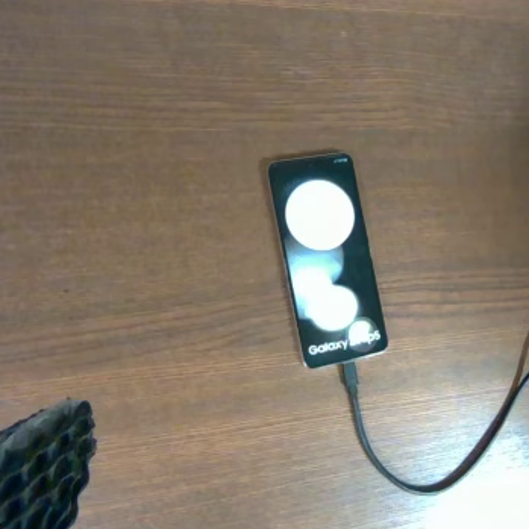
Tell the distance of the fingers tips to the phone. 30 centimetres
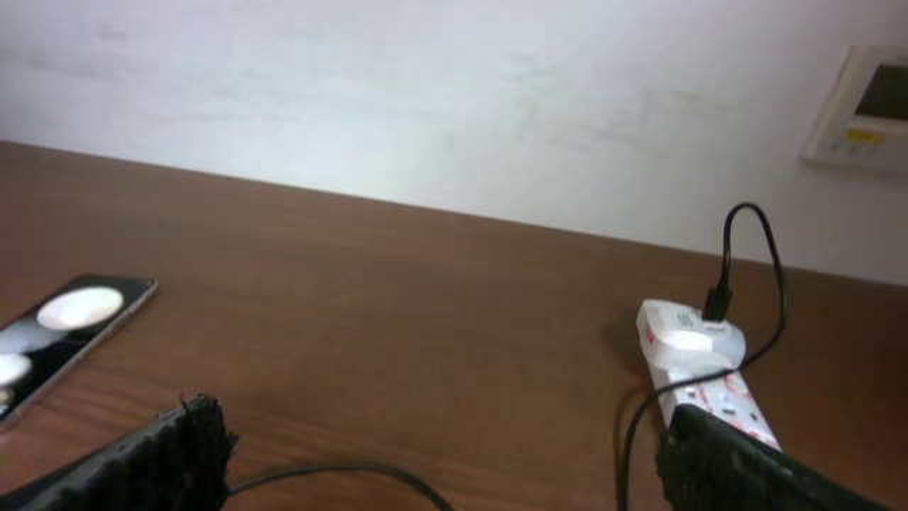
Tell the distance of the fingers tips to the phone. 39 centimetres
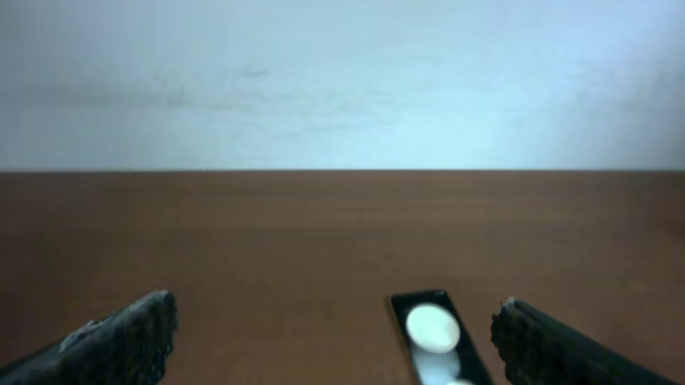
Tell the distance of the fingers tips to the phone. 31 centimetres
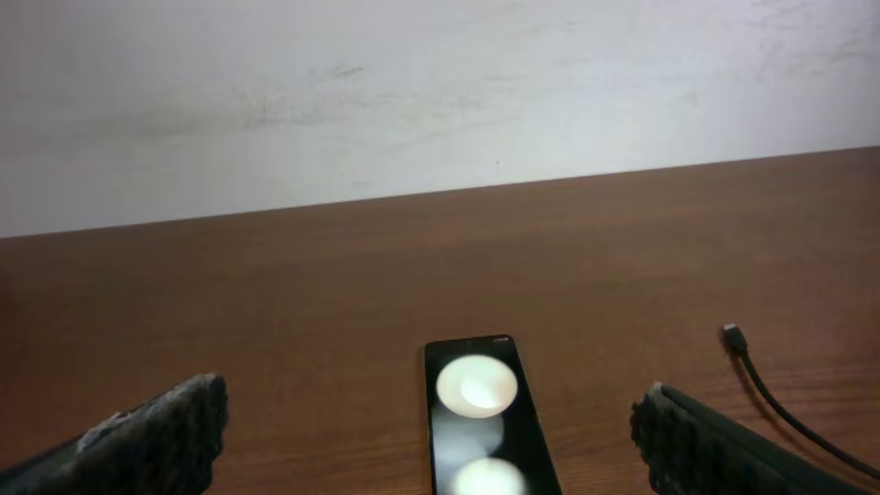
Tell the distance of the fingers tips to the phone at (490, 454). 20 centimetres
